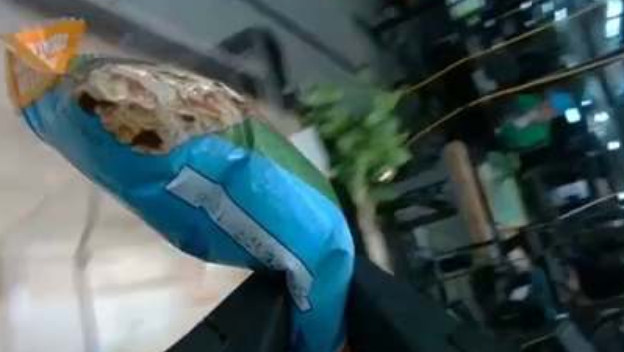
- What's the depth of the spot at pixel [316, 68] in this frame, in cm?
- About 323 cm
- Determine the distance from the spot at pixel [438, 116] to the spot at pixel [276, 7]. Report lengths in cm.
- About 168 cm
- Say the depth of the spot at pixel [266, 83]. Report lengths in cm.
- About 66 cm
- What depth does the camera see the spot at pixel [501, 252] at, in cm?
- About 196 cm
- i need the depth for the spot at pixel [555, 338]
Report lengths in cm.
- About 48 cm
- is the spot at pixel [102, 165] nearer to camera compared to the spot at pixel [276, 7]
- Yes
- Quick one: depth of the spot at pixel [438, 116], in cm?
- About 407 cm
